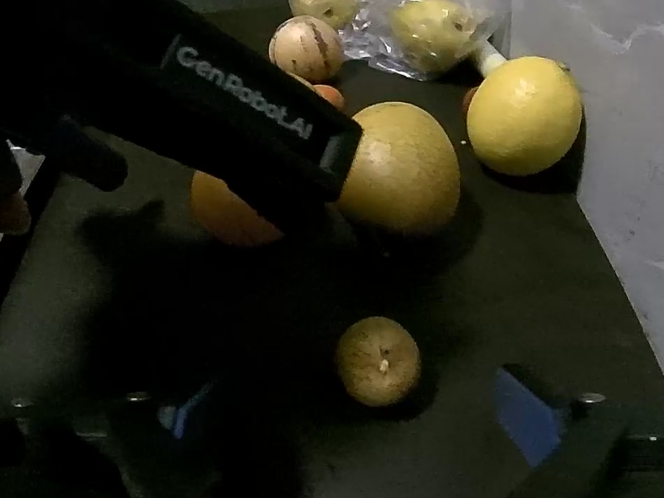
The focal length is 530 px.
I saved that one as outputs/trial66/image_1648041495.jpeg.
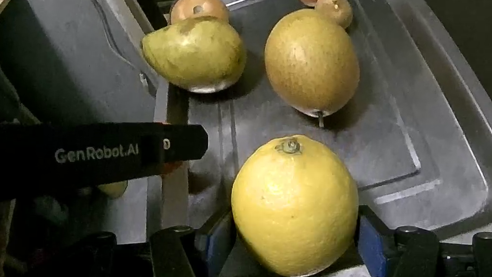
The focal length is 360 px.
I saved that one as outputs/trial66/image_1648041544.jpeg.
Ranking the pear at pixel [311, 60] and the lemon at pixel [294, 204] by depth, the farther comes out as the pear.
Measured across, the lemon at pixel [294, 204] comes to 0.045 metres.
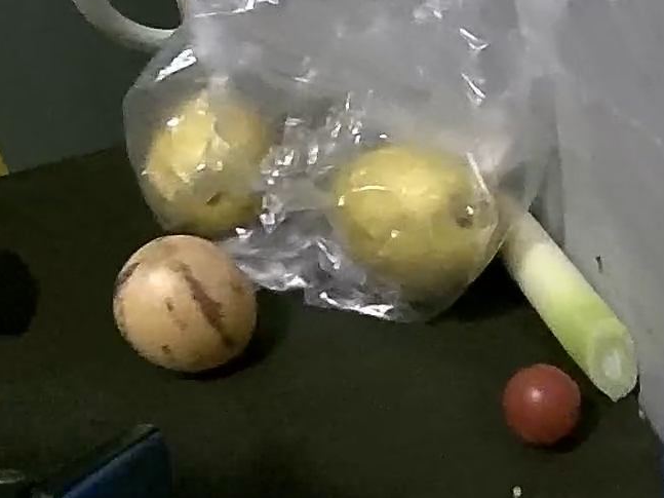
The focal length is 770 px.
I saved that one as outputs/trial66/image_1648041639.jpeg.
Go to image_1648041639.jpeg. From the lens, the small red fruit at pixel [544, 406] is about 0.218 metres away.
